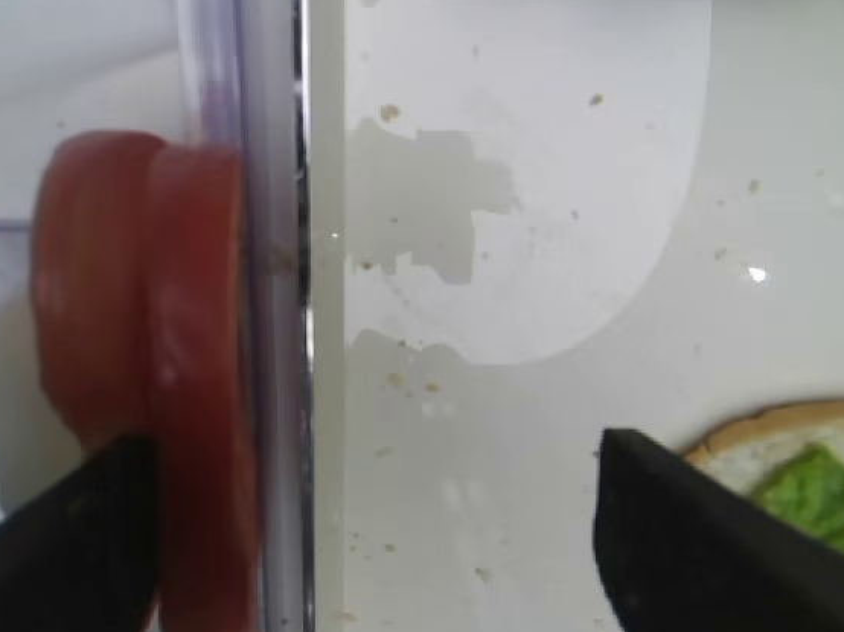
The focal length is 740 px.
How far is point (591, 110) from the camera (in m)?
0.162
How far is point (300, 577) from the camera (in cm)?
20.1
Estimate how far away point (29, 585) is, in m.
0.079
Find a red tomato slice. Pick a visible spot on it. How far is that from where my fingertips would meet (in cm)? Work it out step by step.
Where the fingertips would meet: at (381, 485), depth ≈ 12.1 cm
Red tomato slice: at (192, 238), depth ≈ 10.6 cm
Ahead = object depth - fingertip depth = 10.6 - 12.1 = -1.5 cm
Right of the fingertips ≈ -2.7 cm
Down from the fingertips ≈ -3.9 cm
Total distance = √(ahead² + right² + down²) = √((-1.5)² + (-2.7)² + (-3.9)²) = 5.0 cm
